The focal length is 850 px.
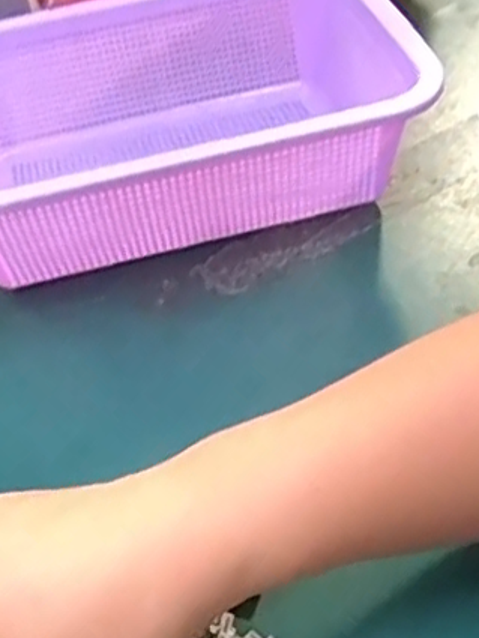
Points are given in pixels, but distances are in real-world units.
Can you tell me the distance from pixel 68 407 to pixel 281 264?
13.4 cm

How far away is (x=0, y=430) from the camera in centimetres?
37.7

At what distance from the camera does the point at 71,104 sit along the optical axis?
0.54 m

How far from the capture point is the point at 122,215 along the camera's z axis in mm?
424

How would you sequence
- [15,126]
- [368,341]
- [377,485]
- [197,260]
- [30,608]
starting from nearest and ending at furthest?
[30,608]
[377,485]
[368,341]
[197,260]
[15,126]

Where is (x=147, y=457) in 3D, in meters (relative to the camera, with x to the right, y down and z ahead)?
(-0.040, 0.060, 0.366)

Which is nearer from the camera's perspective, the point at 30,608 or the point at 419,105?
the point at 30,608

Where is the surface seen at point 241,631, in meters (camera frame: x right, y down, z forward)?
(0.000, 0.108, 0.288)

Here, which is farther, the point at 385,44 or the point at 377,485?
the point at 385,44

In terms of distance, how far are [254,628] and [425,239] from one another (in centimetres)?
22.7

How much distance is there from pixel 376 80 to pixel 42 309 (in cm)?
21.0

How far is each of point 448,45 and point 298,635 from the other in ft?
1.40

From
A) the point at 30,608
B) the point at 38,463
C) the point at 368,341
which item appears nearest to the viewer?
the point at 30,608

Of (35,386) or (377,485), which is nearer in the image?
(377,485)

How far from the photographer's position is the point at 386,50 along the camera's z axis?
17.73 inches

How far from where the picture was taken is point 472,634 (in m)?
0.28

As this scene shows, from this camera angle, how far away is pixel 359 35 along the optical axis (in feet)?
1.58

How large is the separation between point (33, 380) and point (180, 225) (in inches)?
4.31

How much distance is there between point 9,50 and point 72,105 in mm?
49

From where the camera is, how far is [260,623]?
0.29 m

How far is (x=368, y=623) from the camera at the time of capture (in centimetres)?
28.5

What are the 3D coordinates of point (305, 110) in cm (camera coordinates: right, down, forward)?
(4.1, -12.8, 53.8)

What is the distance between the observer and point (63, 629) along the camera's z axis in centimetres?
22.2
